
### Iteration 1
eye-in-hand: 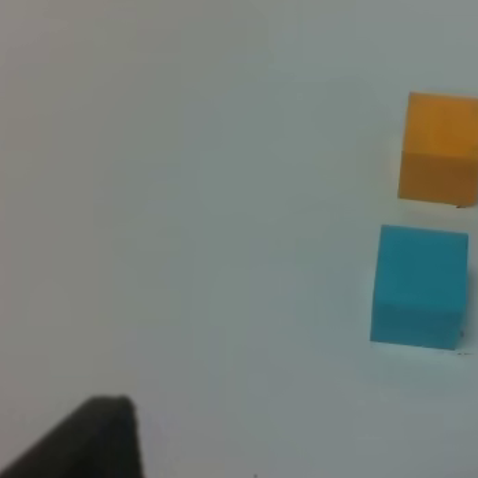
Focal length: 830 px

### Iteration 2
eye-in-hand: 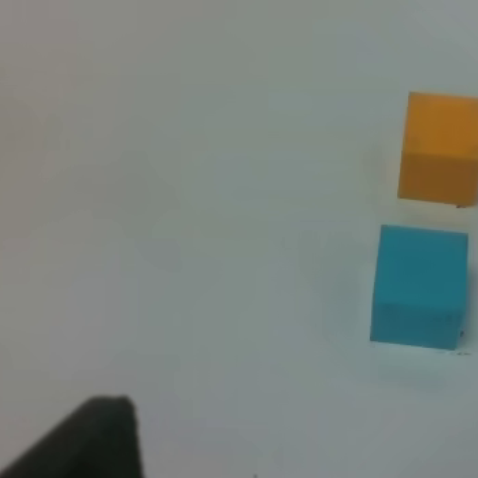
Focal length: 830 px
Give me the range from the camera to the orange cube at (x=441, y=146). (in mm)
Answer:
413 millimeters
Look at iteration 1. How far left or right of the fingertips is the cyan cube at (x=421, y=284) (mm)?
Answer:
Right: 32 millimeters
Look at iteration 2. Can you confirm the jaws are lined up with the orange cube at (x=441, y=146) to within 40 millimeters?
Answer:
Nope
